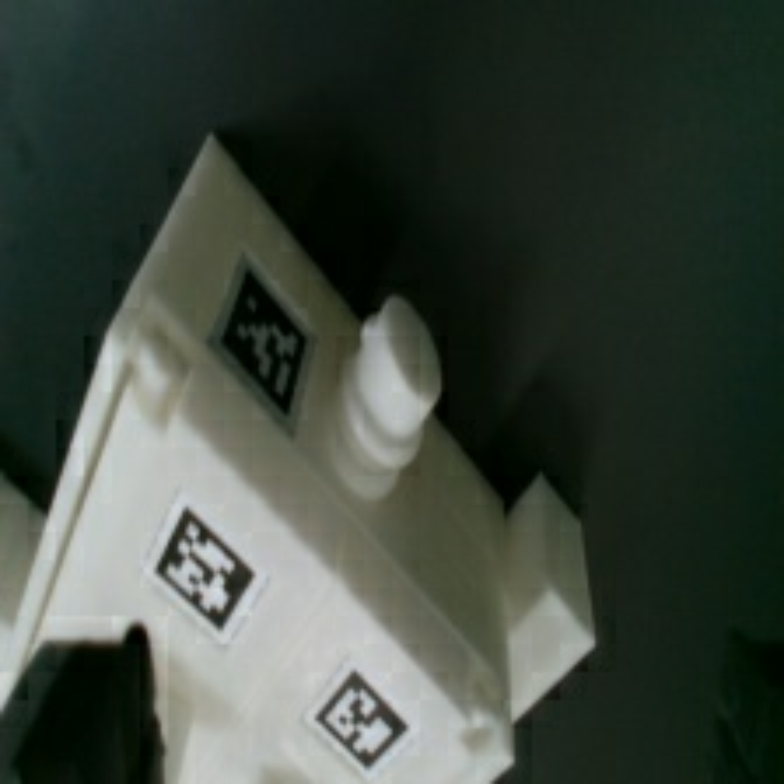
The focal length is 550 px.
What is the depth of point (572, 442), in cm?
18.9
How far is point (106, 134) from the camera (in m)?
0.17
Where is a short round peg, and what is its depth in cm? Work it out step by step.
Location: (390, 379)
Opposite edges: (342, 381), (429, 416)
Span in pixels = √((429 − 342)² + (416 − 381)²) = 94 px
True span ≈ 2.4 cm
Distance = focal length × true span ÷ span in pixels = 550 × 2.4 ÷ 94 = 14.0 cm
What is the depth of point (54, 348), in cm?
20.0
